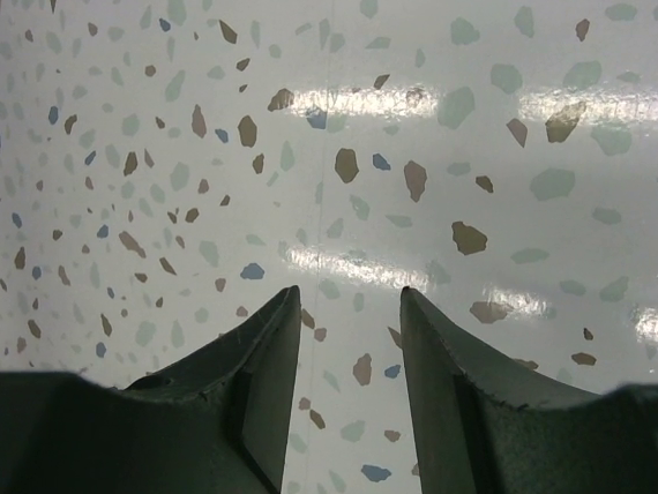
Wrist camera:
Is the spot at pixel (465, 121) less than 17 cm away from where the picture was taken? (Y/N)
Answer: N
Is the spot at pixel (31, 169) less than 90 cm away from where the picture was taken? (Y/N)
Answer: Y
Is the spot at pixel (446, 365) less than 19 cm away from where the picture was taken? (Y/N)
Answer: Y
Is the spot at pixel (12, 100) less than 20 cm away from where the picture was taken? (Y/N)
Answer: N
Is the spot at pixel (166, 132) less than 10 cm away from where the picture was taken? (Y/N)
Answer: N
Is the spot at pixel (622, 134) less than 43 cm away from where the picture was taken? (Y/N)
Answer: Y
